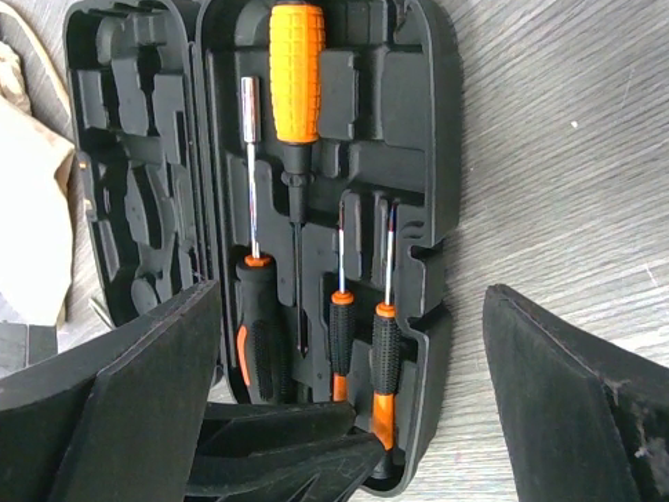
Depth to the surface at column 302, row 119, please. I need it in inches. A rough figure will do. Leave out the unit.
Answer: 10
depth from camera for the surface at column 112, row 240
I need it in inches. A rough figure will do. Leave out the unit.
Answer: 16
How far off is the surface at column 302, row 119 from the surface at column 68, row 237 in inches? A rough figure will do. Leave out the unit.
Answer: 14
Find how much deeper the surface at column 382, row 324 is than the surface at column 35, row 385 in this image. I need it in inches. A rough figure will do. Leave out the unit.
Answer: 7
